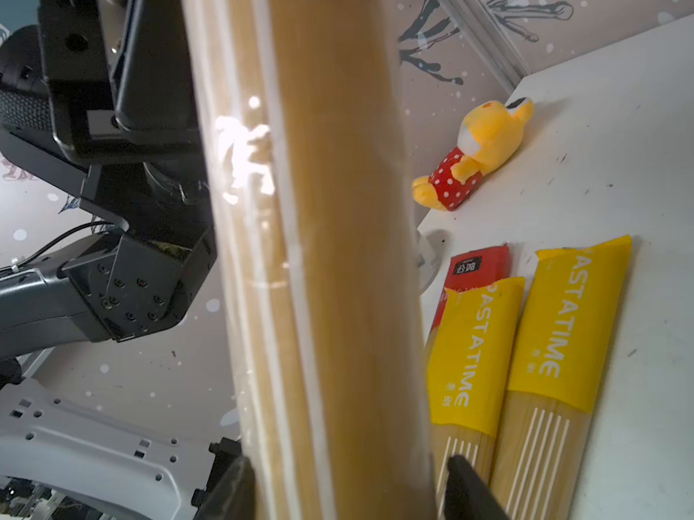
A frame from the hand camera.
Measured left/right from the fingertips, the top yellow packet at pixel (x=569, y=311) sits 19.1 cm to the right.
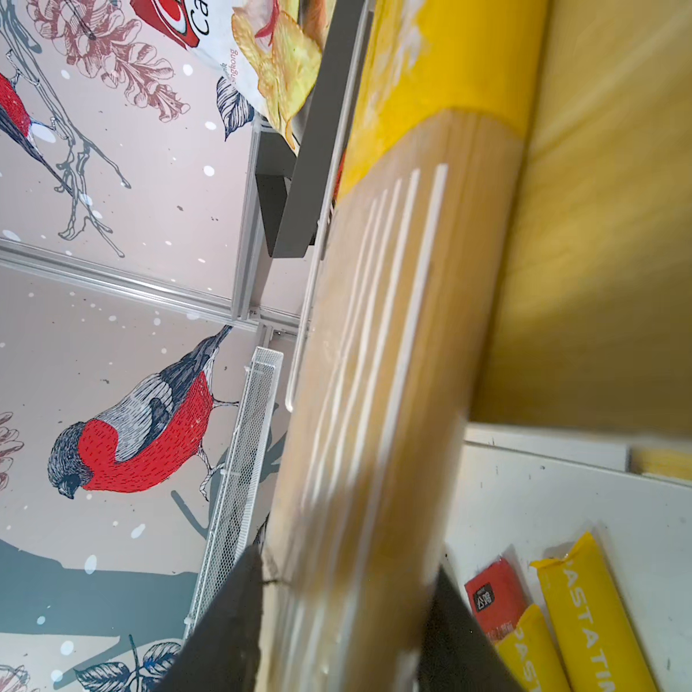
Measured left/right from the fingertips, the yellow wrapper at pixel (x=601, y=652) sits 23.5 cm to the right.
